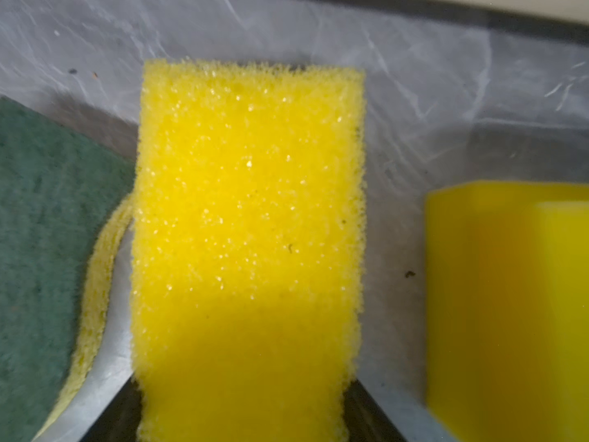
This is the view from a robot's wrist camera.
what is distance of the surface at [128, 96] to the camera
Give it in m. 0.118m.
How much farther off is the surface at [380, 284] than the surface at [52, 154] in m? 0.037m.
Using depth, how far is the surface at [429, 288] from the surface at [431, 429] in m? 0.054m.
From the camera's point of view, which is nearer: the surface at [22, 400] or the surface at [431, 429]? The surface at [22, 400].
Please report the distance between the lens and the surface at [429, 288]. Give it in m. 0.126m.
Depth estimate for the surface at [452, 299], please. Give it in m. 0.109m.
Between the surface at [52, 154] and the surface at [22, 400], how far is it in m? 0.084m.
